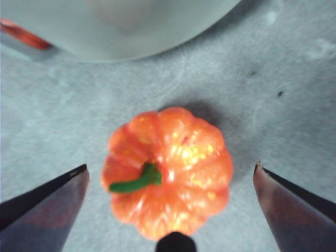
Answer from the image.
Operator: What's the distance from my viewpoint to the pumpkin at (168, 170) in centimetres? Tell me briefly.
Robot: It's roughly 13.7 cm from the lens.
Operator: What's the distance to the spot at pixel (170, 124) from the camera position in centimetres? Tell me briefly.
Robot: Approximately 14.0 cm.
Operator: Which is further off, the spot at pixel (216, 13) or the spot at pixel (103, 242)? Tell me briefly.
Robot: The spot at pixel (103, 242) is the farther one.
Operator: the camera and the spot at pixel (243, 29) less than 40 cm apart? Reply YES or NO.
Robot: YES.
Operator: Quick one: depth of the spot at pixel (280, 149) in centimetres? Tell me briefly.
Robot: It's 17.8 cm away.
